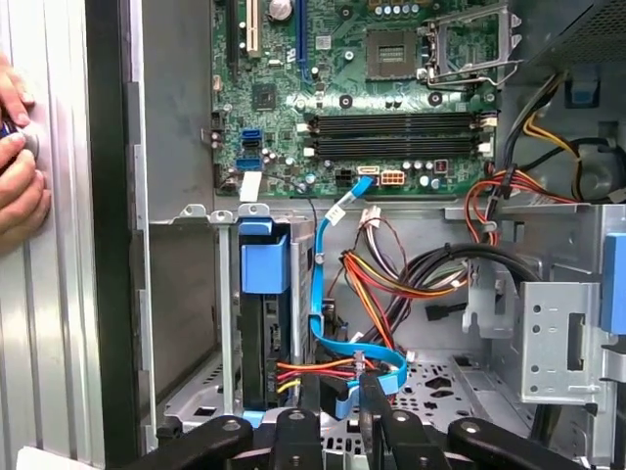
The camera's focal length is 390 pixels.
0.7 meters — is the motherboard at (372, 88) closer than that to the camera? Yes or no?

Yes

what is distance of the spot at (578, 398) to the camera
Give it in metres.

About 0.186 meters

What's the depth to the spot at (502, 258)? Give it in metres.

About 0.254 meters

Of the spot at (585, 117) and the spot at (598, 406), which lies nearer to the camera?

The spot at (598, 406)

